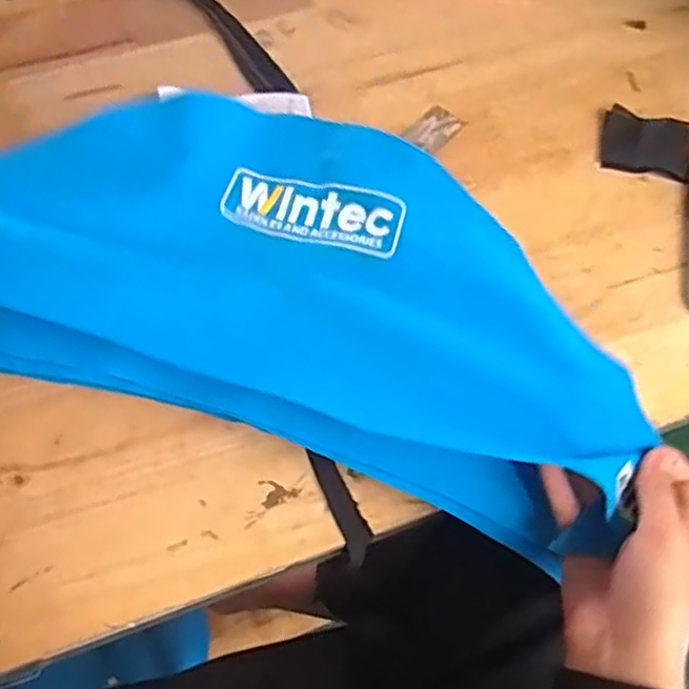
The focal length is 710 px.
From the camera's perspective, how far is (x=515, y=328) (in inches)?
18.45

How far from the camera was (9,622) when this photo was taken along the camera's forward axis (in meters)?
0.42

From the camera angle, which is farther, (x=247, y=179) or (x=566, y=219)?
(x=566, y=219)

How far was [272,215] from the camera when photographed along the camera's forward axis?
0.50 meters

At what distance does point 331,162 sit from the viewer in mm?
515

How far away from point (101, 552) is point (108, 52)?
453 millimetres

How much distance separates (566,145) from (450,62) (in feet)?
0.44

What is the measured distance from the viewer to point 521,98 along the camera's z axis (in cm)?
68.3

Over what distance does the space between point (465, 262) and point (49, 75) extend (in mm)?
411

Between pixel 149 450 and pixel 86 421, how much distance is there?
2.00 inches

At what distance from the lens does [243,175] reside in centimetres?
50.7

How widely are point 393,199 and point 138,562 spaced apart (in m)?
0.30

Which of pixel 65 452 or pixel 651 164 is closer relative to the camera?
pixel 65 452

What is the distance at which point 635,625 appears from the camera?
370 mm

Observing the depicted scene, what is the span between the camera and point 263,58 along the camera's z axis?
0.66 meters

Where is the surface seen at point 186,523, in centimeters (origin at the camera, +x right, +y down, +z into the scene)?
(-10.6, 12.0, 46.3)

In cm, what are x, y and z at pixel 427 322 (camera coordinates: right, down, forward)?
(5.2, -1.3, 47.4)

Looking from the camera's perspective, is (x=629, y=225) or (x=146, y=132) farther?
(x=629, y=225)

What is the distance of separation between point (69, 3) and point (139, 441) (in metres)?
0.44

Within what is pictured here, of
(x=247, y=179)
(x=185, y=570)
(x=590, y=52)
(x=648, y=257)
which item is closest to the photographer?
(x=185, y=570)

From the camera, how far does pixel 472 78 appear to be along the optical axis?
0.69m

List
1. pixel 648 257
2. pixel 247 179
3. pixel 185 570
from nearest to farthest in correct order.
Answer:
pixel 185 570 < pixel 247 179 < pixel 648 257

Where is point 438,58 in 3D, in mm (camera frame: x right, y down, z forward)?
(83, -264, 694)
